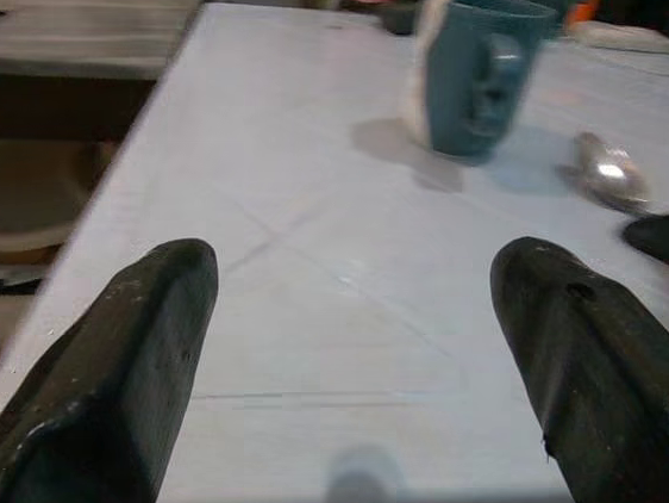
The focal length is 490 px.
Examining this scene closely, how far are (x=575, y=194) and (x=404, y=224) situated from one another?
0.12 meters

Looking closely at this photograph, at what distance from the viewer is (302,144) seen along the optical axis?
318 millimetres

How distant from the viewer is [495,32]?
25.6 cm

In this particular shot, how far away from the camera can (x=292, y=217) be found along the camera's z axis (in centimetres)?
24.5

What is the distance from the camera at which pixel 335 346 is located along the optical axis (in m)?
0.18

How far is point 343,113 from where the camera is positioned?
371 millimetres

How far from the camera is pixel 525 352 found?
89 mm

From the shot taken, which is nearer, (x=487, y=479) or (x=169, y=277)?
(x=169, y=277)

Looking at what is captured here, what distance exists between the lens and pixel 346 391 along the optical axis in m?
0.16

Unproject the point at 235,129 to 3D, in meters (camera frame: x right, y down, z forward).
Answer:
(-0.068, -0.084, 0.328)

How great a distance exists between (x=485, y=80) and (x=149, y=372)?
250mm

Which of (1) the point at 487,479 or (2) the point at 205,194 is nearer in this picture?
(1) the point at 487,479

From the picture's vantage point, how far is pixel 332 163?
0.30 meters

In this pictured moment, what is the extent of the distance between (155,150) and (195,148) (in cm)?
2.4

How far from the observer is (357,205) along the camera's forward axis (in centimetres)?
26.2

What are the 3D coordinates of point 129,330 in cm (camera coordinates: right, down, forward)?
(-2.8, 1.1, 6.4)

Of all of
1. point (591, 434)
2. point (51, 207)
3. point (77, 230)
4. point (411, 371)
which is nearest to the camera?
point (591, 434)

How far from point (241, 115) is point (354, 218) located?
152 millimetres

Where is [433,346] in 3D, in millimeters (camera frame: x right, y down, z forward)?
(37, 35, 184)

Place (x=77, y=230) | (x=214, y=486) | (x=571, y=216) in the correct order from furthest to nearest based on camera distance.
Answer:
(x=571, y=216), (x=77, y=230), (x=214, y=486)

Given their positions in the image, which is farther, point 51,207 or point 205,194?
point 51,207

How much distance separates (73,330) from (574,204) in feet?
0.94
